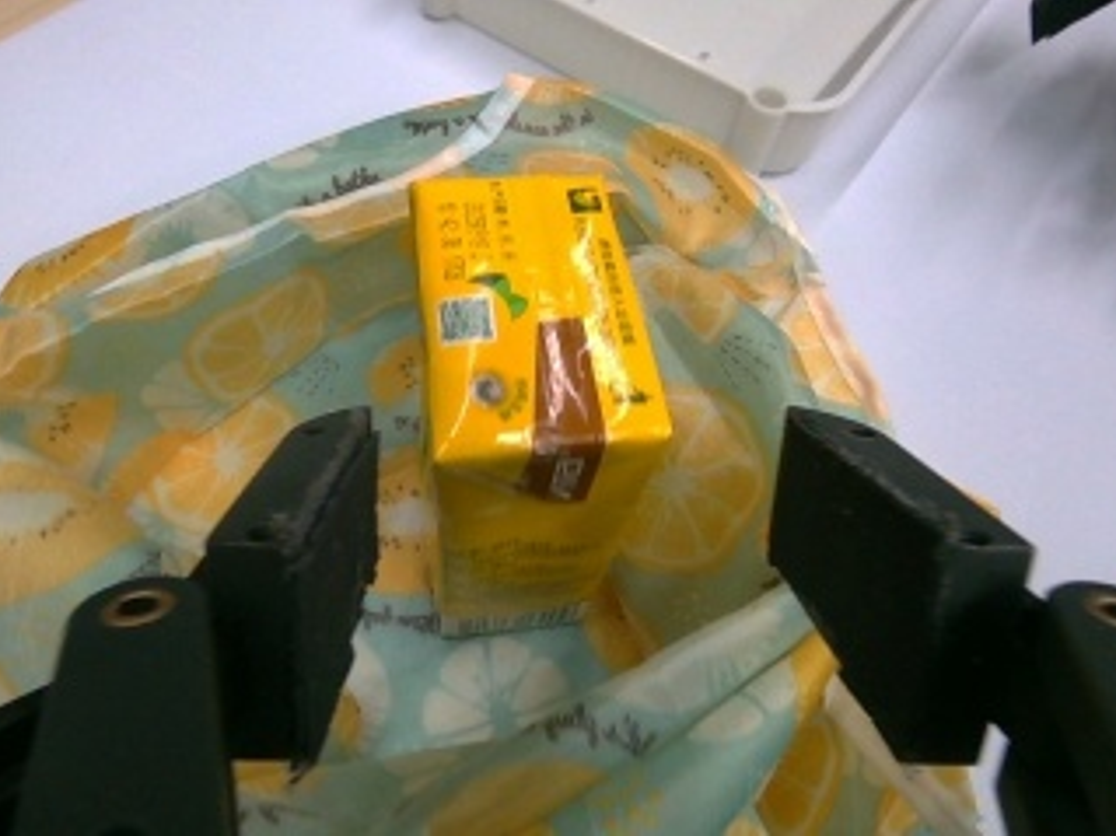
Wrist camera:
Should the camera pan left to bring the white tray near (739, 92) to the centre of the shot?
no

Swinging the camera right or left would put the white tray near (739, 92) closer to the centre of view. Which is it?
right

